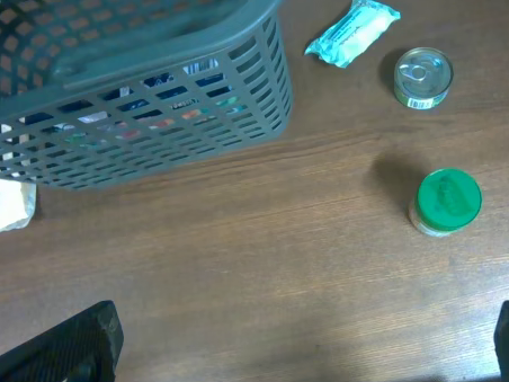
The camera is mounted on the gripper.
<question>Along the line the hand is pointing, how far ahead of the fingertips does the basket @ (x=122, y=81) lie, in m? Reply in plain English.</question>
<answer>In the gripper's forward direction, the gap from the tips to the basket @ (x=122, y=81) measures 0.182m.</answer>
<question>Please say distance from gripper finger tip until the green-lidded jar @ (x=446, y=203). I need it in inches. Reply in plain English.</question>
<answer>The distance separating the green-lidded jar @ (x=446, y=203) from the fingertips is 12.7in.</answer>
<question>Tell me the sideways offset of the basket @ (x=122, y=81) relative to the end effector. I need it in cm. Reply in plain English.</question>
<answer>Seen from the wrist camera, the basket @ (x=122, y=81) is offset from the fingertips by 12.9cm left.</answer>
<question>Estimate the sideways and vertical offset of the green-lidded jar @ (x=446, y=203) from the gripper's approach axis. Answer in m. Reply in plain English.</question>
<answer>The sideways and vertical offset from the gripper's axis to the green-lidded jar @ (x=446, y=203) is 0.142m right and 0.105m down.</answer>
